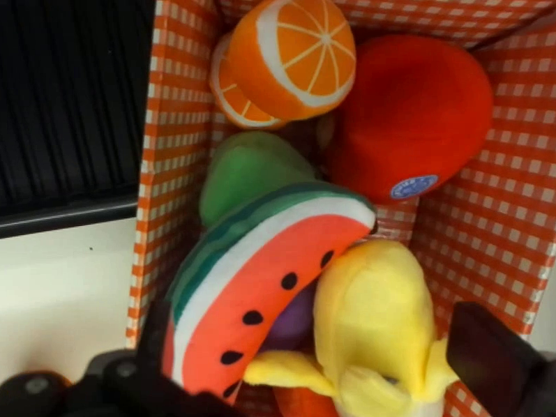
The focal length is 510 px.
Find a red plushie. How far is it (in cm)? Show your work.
Location: (414, 116)
Endpoints: (384, 203), (440, 40)
Apparent size = √((440 − 384)² + (203 − 40)²) = 172 px
True size ≈ 7.7 cm
Distance = focal length × true size ÷ apparent size = 510 × 7.7 ÷ 172 = 22.8 cm
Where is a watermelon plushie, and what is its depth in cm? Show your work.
Location: (268, 248)
Endpoints: (203, 237), (287, 304)
Apparent size = √((287 − 203)² + (304 − 237)²) = 107 px
True size ≈ 4.9 cm
Distance = focal length × true size ÷ apparent size = 510 × 4.9 ÷ 107 = 23.4 cm
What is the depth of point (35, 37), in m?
0.305
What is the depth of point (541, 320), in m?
0.331
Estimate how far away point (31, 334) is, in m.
0.362
